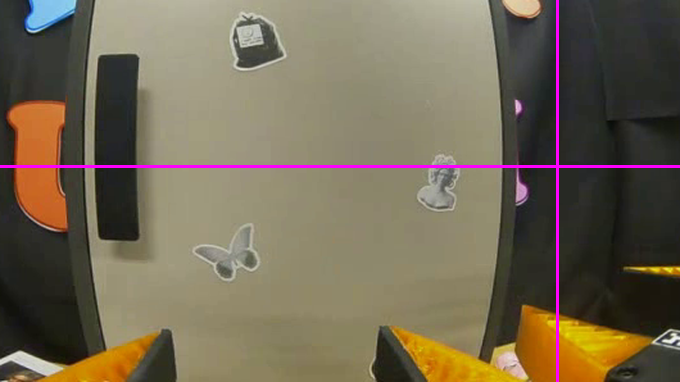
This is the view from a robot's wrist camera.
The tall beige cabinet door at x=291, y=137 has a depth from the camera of 30.7 cm.
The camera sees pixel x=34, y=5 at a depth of 63.0 cm.
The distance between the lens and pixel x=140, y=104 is 27.1 cm.
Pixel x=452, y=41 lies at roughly 34.0 cm from the camera.
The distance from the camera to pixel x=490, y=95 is 35.4 cm.
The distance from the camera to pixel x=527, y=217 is 91.7 cm.
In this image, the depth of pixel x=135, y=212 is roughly 25.4 cm.
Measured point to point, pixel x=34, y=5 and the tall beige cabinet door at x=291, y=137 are 82.3 cm apart.
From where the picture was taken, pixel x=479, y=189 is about 35.7 cm away.
